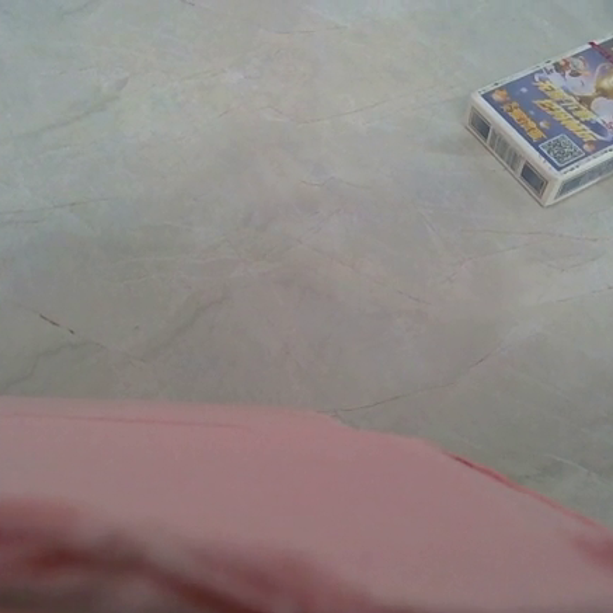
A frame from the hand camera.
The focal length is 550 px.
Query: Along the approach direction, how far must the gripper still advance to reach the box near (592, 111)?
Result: Approximately 0.19 m.
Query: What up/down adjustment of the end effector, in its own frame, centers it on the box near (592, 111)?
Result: Up: 0.06 m.
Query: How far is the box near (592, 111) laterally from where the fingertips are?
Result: Right: 0.11 m.
